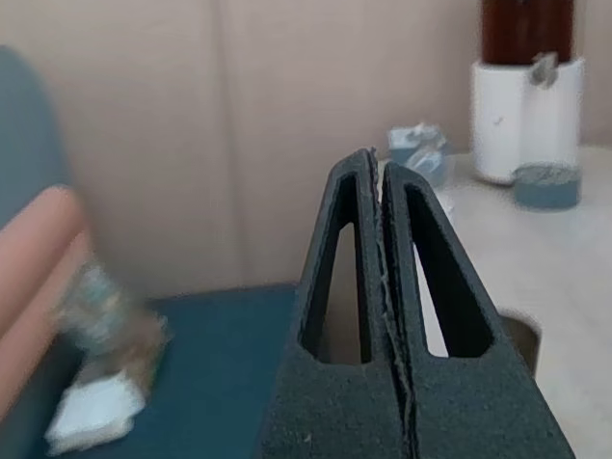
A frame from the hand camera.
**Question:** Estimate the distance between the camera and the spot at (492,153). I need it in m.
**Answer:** Roughly 1.26 m

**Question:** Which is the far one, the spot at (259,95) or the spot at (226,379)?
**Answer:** The spot at (259,95)

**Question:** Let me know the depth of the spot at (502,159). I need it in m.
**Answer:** Roughly 1.24 m

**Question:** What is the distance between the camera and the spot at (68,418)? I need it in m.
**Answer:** Roughly 1.12 m

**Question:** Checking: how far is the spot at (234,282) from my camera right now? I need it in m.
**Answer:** Roughly 1.63 m

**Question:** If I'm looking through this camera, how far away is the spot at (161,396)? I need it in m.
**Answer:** Roughly 1.21 m

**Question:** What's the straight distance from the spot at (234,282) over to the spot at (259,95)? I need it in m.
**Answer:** Roughly 0.49 m

